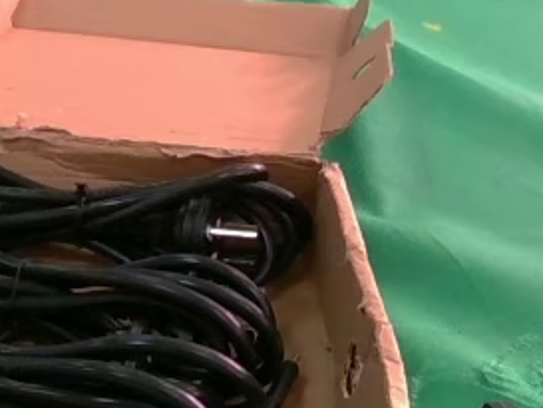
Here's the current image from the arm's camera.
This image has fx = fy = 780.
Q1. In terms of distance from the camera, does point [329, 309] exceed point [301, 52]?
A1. No.

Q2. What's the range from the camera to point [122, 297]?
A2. Around 29cm.

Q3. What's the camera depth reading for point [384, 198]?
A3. Around 40cm.

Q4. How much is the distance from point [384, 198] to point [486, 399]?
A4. Around 12cm.

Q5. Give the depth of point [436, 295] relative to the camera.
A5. Around 35cm.

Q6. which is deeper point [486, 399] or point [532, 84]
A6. Point [532, 84].

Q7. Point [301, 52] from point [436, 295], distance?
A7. Around 21cm.

